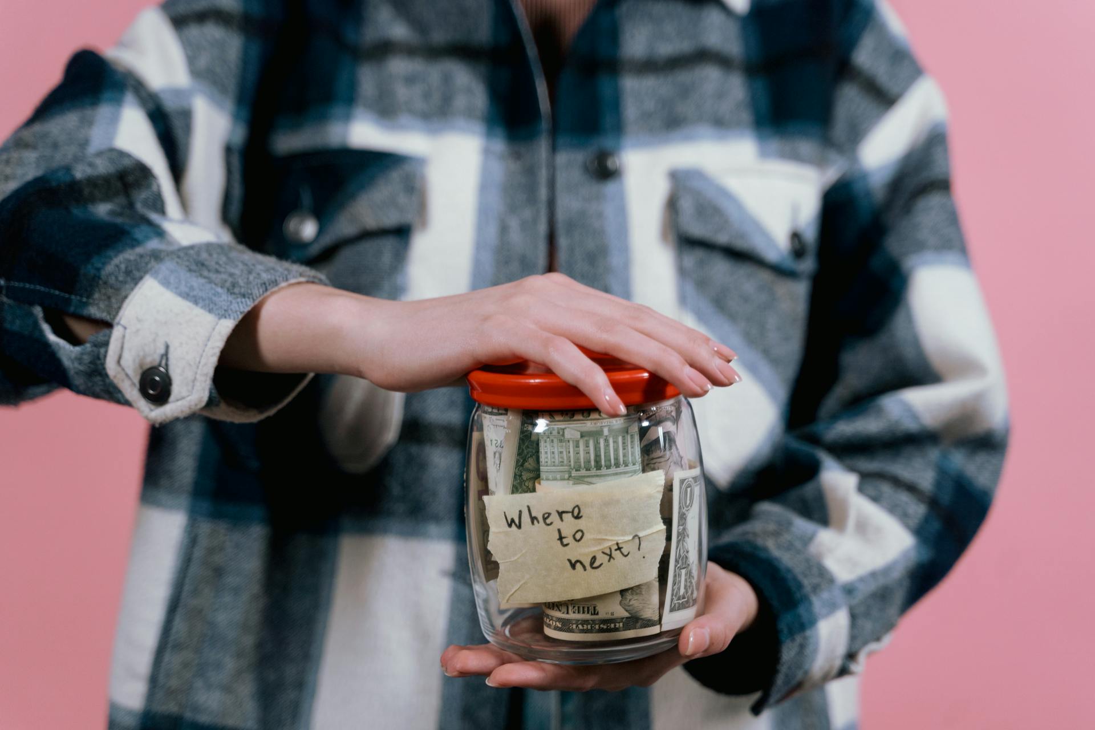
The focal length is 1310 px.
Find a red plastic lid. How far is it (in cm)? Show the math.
Position in the image: (558, 391)
Edges: (467, 386), (676, 386)
Span in the image = 676 − 467 = 209 px
Physical span ≈ 9.4 cm
Distance from the camera = focal length × physical span / span in the image = 1310 × 9.4 / 209 = 58.9 cm
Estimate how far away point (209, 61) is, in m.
0.868
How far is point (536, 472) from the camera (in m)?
0.599
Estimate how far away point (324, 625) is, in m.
0.862
